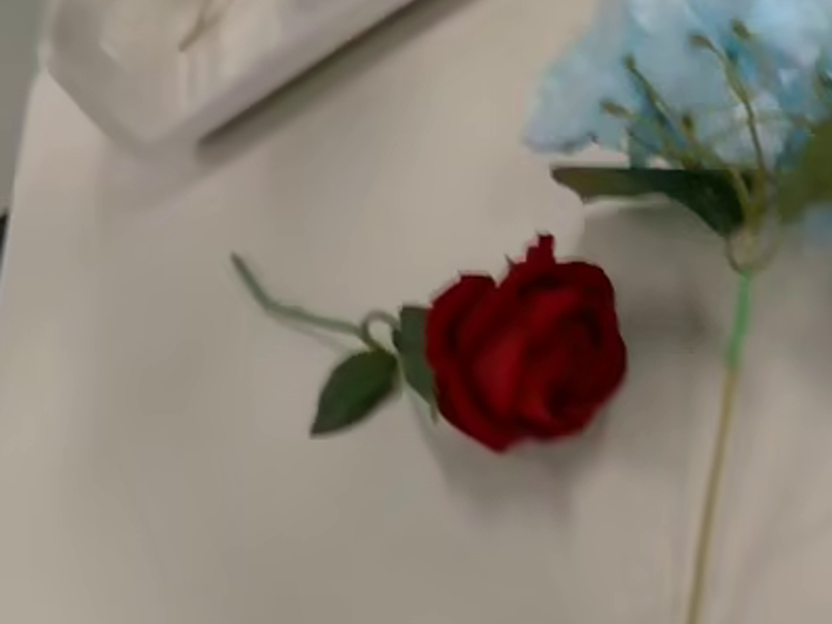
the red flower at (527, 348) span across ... 7.7 cm
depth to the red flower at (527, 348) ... 31.2 cm
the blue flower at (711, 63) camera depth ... 30.1 cm
